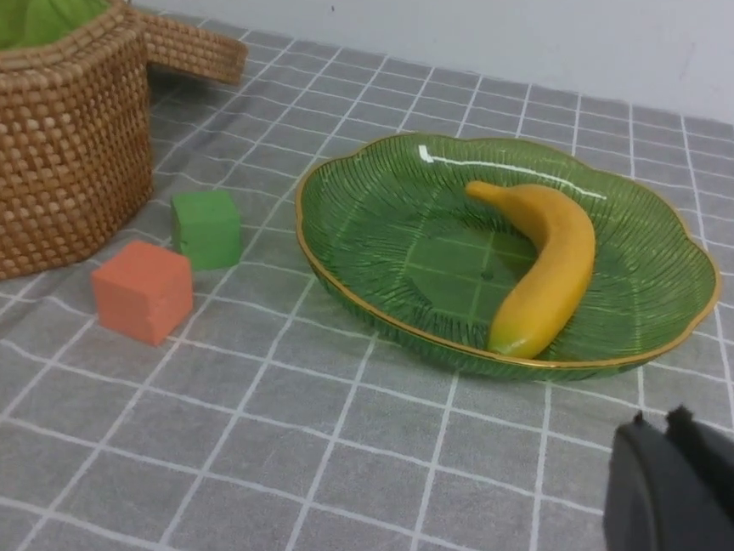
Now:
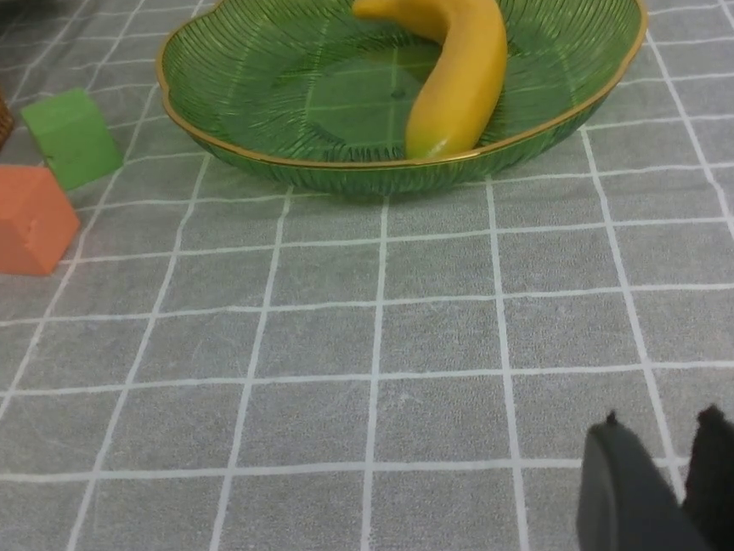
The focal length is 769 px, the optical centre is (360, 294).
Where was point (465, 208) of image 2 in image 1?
[525, 403]
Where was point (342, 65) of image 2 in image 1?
[444, 231]
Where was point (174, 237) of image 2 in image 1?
[269, 346]
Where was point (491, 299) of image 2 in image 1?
[530, 496]
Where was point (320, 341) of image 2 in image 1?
[376, 485]
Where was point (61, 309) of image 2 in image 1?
[160, 381]
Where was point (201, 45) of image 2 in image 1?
[333, 181]
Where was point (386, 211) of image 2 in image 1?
[455, 382]
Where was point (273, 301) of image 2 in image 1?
[342, 434]
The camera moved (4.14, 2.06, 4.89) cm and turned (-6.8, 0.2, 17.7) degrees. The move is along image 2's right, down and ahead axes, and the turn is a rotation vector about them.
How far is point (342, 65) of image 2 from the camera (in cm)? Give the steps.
In image 1: (444, 231)
Lens distortion: small
With the camera's turn undone = (444, 231) rotated by (6.8, -0.2, -17.7) degrees = (405, 116)
Parallax in x = 405 - 342 = 63 px
Pixels from centre = 405 - 360 = 45 px
Depth = (focal length * move right - pixels from centre * move ahead) / parallax = (769 * 4.14 - 45 * 4.89) / 63 = (3183.66 - 220.05) / 63 = 2963.61 / 63 = 47.0 cm
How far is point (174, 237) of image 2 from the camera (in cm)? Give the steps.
In image 1: (269, 346)
Lens distortion: small
With the camera's turn undone = (269, 346) rotated by (6.8, -0.2, -17.7) degrees = (273, 282)
Parallax in x = 273 - 174 = 99 px
Pixels from centre = 273 - 360 = -87 px
Depth = (focal length * move right - pixels from centre * move ahead) / parallax = (769 * 4.14 - (-87) * 4.89) / 99 = (3183.66 - (-425.43)) / 99 = 3609.09 / 99 = 36.5 cm
